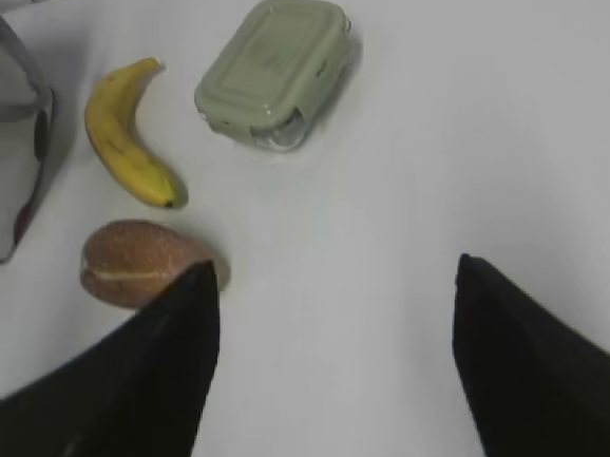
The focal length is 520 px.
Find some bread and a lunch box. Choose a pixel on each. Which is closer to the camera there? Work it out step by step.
Bread: pixel (132, 261), depth ~ 36.9 cm
Lunch box: pixel (274, 64), depth ~ 43.6 cm
Compare the depths: 36.9 < 43.6
Answer: bread
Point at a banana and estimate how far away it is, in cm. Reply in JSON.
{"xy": [121, 144], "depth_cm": 47.2}
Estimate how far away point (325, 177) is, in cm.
43.2
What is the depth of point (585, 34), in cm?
43.5
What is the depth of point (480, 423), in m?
0.105
